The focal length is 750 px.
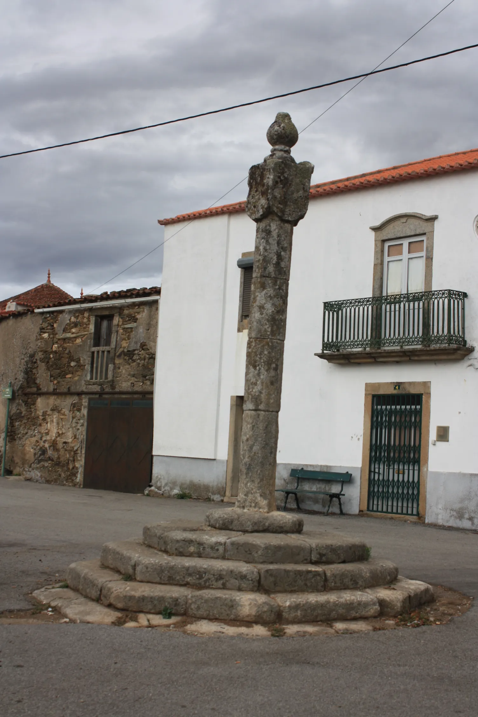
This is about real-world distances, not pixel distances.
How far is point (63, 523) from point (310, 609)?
6.18 meters

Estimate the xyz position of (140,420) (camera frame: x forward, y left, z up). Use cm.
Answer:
(1831, 240, -150)

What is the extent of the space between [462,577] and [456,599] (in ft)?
3.94

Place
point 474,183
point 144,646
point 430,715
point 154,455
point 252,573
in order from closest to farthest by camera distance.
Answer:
point 430,715, point 144,646, point 252,573, point 474,183, point 154,455

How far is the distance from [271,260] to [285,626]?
10.8ft

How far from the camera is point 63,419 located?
20109 mm

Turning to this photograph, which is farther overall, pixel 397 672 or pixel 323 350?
pixel 323 350

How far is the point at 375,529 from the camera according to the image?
11.8 metres

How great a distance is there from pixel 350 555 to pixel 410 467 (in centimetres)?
801

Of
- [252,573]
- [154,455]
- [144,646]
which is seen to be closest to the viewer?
[144,646]

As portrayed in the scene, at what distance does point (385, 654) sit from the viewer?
4.62 m

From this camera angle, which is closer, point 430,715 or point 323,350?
point 430,715

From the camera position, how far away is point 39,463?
67.4 feet

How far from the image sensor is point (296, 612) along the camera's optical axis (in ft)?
17.3

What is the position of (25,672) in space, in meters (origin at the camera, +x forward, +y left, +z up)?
(4.10, 1.16, -1.71)

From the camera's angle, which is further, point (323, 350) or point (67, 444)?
point (67, 444)

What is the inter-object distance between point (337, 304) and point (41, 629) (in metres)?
10.8

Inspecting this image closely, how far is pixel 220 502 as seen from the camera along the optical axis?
16.2m

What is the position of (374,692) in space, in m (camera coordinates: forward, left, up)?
(3.95, -0.71, -1.75)

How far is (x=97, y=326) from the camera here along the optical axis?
778 inches

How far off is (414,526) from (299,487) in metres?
2.97

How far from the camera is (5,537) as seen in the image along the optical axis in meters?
8.96

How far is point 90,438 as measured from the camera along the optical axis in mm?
19297
